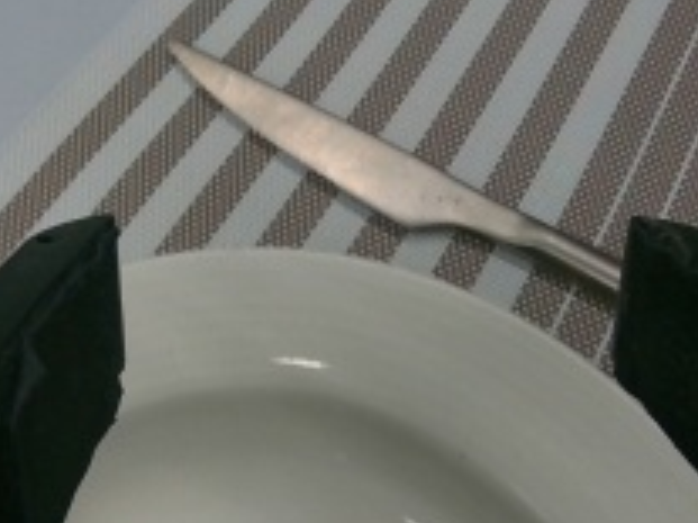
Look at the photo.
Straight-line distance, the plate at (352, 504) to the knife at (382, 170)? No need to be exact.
about 9 centimeters

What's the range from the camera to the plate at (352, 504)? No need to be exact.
about 17 centimeters

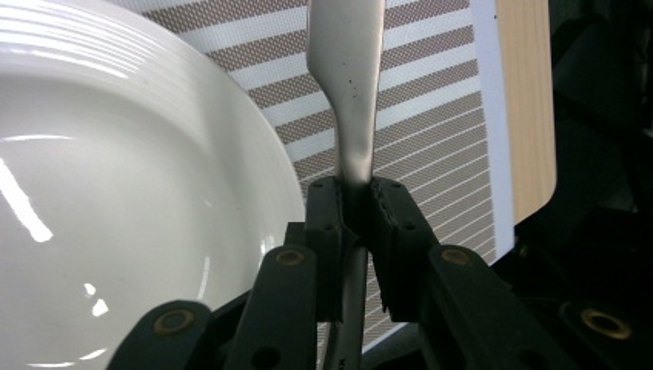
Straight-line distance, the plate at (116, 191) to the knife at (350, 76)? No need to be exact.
about 13 centimeters

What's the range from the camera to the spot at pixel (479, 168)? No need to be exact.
about 26 centimeters

